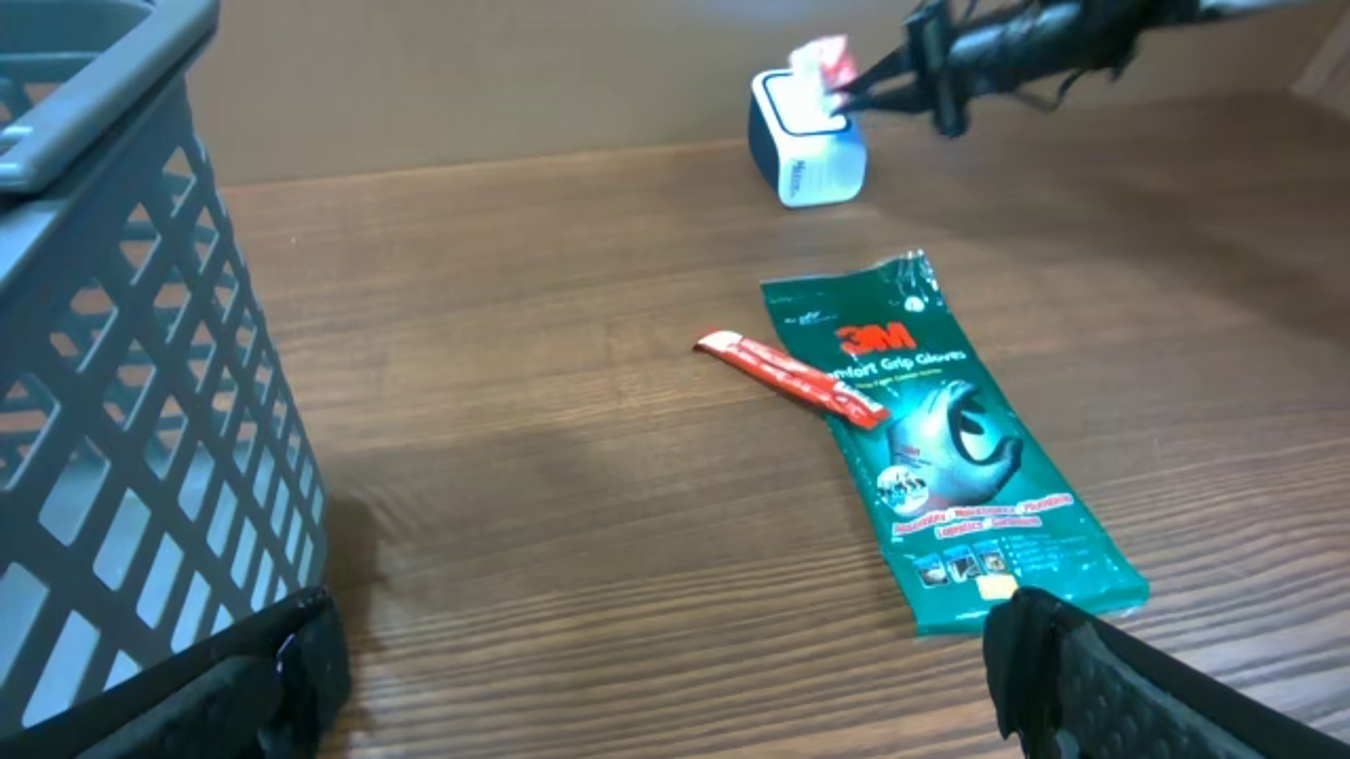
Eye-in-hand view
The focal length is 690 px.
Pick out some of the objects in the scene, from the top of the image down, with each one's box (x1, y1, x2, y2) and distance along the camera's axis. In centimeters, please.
gray plastic basket: [0, 0, 325, 736]; 20.5 cm
green glove package: [764, 253, 1148, 635]; 39.9 cm
red stick packet: [696, 331, 888, 430]; 45.9 cm

